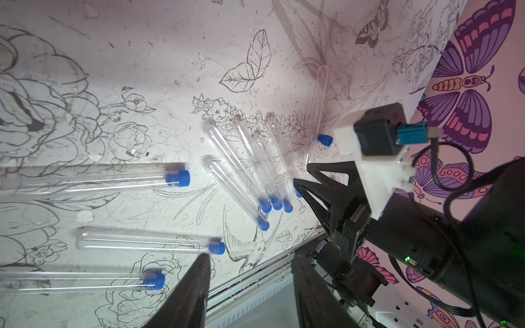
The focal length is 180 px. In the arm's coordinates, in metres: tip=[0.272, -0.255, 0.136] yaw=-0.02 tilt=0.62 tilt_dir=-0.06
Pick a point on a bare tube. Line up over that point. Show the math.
Bare tube: at (216, 138)
Where the gripper would land: (181, 162)
Offset right in the picture: about 0.037 m
Offset up in the picture: about 0.020 m
Picture right, in the arm's axes = (cos(yaw), sin(yaw)) = (cos(-0.02), sin(-0.02)) = (1.000, -0.020)
Picture up, in the arm's axes = (-sin(yaw), cos(yaw)) = (0.020, 1.000)
Move = offset right * picture right + offset up * picture up = 0.037 * (1.000, -0.020) + 0.020 * (0.020, 1.000) = (0.037, 0.019) m
New position = tip + move = (0.272, -0.255) + (0.037, 0.019) = (0.309, -0.236) m
Distance to move = sqrt(0.037^2 + 0.019^2) = 0.042 m
Lined up before the move (within 0.02 m)? 0.042 >= 0.02, so no
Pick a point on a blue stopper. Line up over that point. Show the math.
Blue stopper: at (325, 139)
Where the gripper would land: (181, 162)
Offset right in the picture: about 0.214 m
Offset up in the picture: about -0.021 m (measured in the arm's xy plane; from this camera angle, the point appears above the landing spot)
Picture right, in the arm's axes = (cos(yaw), sin(yaw)) = (cos(-0.02), sin(-0.02)) = (1.000, -0.020)
Picture up, in the arm's axes = (-sin(yaw), cos(yaw)) = (0.020, 1.000)
Move = offset right * picture right + offset up * picture up = 0.214 * (1.000, -0.020) + (-0.021) * (0.020, 1.000) = (0.214, -0.025) m
New position = tip + move = (0.272, -0.255) + (0.214, -0.025) = (0.486, -0.280) m
Distance to move = sqrt(0.214^2 + (-0.025)^2) = 0.215 m
Lined up before the move (within 0.02 m)? 0.215 >= 0.02, so no
